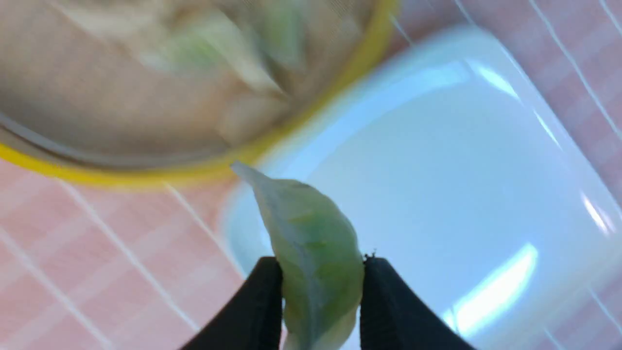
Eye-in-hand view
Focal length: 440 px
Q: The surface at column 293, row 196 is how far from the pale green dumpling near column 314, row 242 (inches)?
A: Approximately 0.6in
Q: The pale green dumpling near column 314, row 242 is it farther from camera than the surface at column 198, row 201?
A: No
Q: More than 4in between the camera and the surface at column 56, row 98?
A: Yes
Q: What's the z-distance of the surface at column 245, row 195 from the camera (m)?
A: Approximately 0.273m
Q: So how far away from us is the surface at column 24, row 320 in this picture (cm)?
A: Approximately 27.3cm
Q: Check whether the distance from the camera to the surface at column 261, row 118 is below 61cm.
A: Yes
